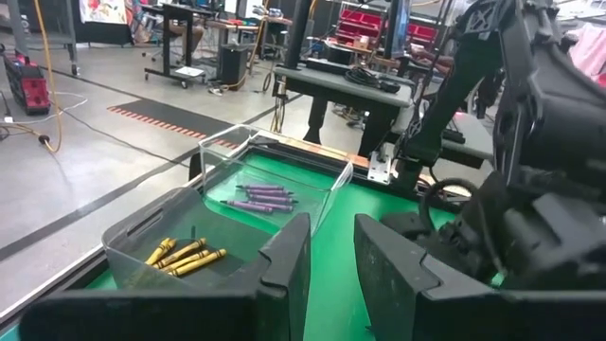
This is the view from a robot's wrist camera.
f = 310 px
In the tool frame, the up-or-down offset from the tool line to the gold crayon at x=190, y=266 is 0.185 m down.
The gap between the jaw tips and the purple crayon at x=242, y=205 is about 0.440 m.
To bring the tool in line with the gold crayon at x=190, y=266, nudge it left.
The gripper's remaining advance to be level with the gold crayon at x=190, y=266 is 0.223 m.
